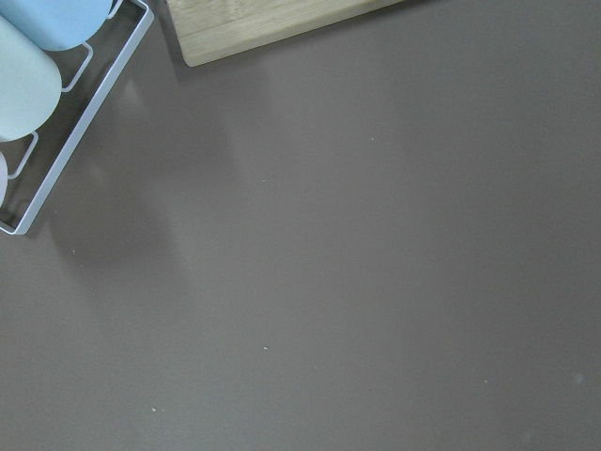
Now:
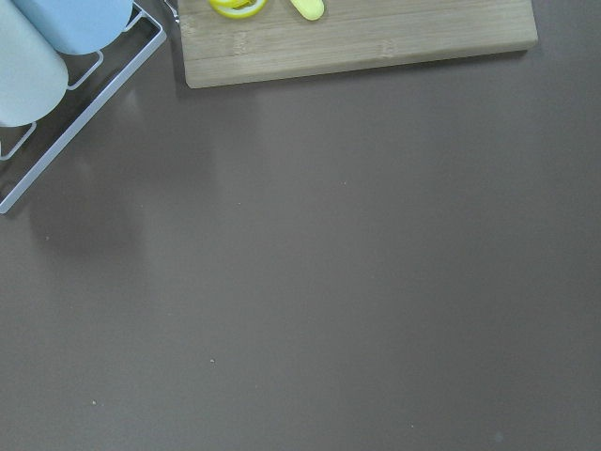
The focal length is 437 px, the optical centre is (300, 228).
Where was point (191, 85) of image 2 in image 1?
[189, 64]
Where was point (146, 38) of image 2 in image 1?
[133, 22]
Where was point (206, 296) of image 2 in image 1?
[247, 283]
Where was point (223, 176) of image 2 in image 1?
[241, 154]
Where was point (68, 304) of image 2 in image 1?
[108, 315]
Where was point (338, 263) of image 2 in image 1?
[379, 226]
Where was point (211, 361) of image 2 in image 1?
[265, 348]
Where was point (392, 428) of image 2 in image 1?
[464, 387]
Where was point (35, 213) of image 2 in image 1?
[56, 228]
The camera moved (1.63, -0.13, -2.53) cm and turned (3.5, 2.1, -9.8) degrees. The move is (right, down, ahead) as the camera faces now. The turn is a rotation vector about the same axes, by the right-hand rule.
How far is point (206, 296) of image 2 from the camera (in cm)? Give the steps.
Same point in image 1: (247, 283)
Lens distortion: small
Corrected for the turn = (247, 283) rotated by (-3.5, -2.1, 9.8) degrees = (219, 299)
Disparity in x = 219 - 206 = 13 px
Pixels from centre = 219 - 300 = -81 px
Depth = (focal length · move right - pixels from centre · move ahead) / disparity = (437 · 1.63 - (-81) · (-2.53)) / 13 = (712.31 - 204.93) / 13 = 507.38 / 13 = 39.0 cm
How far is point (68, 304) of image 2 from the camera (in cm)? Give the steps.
Same point in image 1: (108, 315)
Lens distortion: small
Corrected for the turn = (108, 315) rotated by (-3.5, -2.1, 9.8) degrees = (71, 308)
Disparity in y = 308 - 304 = 4 px, too small to triangulate
Depth ≈ 39.2 cm
